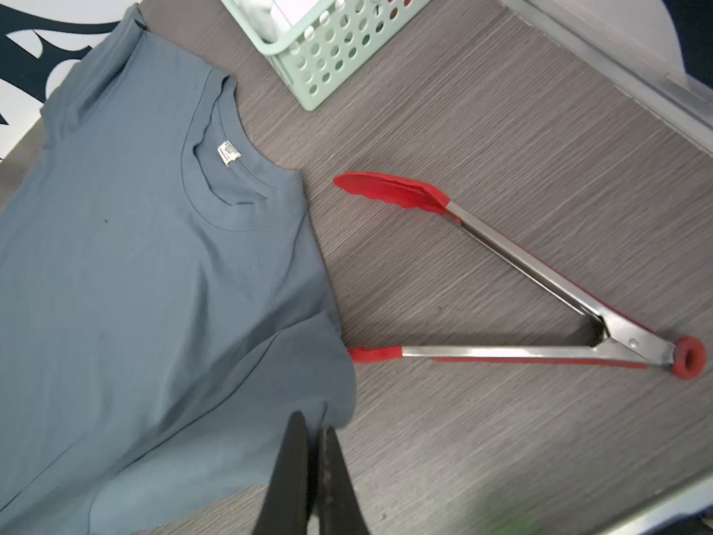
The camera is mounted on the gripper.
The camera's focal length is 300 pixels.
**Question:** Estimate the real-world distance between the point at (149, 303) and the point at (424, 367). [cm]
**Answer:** 27.9 centimetres.

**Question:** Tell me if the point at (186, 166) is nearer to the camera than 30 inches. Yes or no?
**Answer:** Yes.

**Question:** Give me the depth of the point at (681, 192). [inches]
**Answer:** 8.1 inches.

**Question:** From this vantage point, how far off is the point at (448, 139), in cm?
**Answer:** 24.7 centimetres.

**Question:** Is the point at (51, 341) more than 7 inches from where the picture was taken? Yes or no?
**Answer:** Yes.

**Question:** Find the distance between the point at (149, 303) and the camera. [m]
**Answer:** 0.295 metres.

